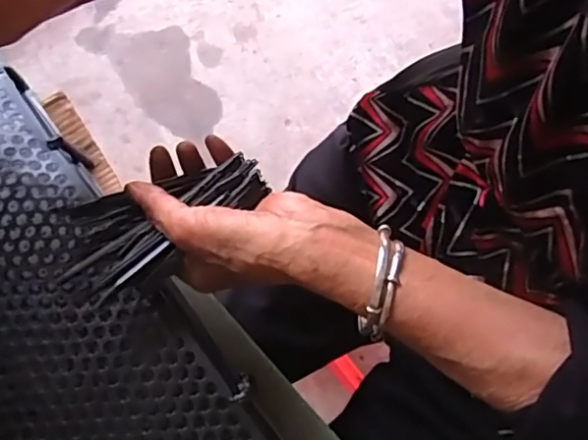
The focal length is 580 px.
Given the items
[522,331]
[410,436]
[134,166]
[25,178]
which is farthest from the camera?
[134,166]

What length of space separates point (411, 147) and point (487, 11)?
0.157 m

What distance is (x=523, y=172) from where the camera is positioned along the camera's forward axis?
314 millimetres

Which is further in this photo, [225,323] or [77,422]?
[225,323]

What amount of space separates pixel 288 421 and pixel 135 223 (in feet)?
0.628

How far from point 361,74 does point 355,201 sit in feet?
2.527

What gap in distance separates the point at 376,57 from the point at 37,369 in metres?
1.029

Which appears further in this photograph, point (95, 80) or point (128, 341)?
point (95, 80)

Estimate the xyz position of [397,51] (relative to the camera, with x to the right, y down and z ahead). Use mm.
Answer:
(222, -361, 1237)

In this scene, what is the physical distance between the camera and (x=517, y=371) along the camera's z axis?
310mm

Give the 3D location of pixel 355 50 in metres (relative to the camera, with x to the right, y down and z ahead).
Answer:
(0.130, -0.360, 1.227)

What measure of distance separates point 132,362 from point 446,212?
0.236 meters

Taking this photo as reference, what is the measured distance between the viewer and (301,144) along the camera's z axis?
1.174 metres

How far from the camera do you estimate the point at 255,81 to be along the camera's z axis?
1.206 meters

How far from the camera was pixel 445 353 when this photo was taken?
0.318m

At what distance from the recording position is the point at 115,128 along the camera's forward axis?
1199 mm

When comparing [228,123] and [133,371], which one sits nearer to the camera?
[133,371]

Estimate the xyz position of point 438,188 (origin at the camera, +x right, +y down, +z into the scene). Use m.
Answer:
(0.107, -0.024, 0.429)

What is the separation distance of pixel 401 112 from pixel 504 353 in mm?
231

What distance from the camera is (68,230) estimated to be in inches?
14.75

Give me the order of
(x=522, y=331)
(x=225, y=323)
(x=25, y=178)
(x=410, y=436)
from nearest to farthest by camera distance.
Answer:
(x=522, y=331) < (x=25, y=178) < (x=225, y=323) < (x=410, y=436)

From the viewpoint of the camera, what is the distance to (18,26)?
32.6 centimetres

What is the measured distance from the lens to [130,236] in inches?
14.77
